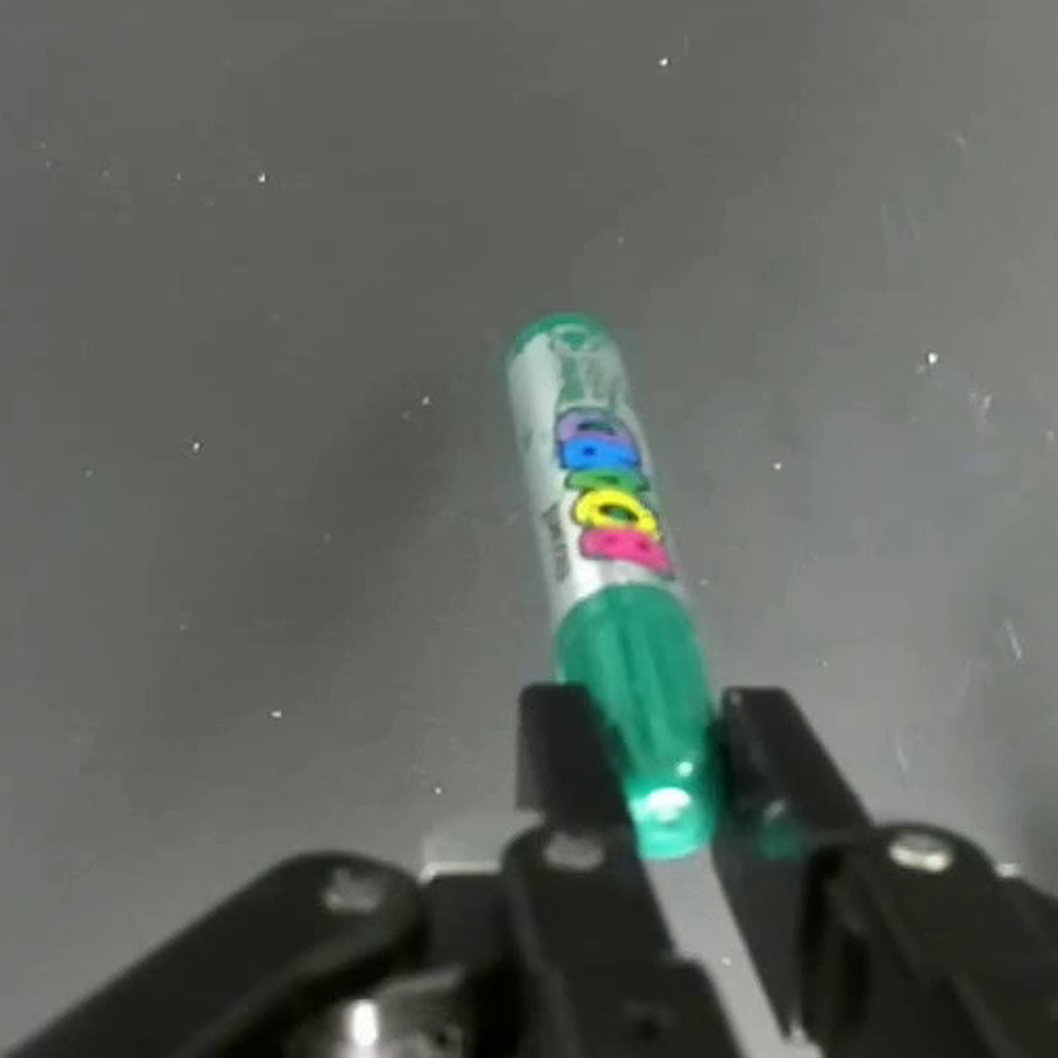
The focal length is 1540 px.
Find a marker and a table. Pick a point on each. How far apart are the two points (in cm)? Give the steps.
Marker: pixel (607, 485), depth ≈ 20.0 cm
Table: pixel (45, 546), depth ≈ 36.7 cm
Gap across the image ≈ 11.0 cm
Depth gap = 36.7 - 20.0 = 16.7 cm
Distance = sqrt(gap across the image^2 + depth gap^2) = sqrt(11.0^2 + 16.7^2) = 20.0 cm
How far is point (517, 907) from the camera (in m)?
0.121
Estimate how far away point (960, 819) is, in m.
0.335
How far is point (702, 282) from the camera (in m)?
0.346
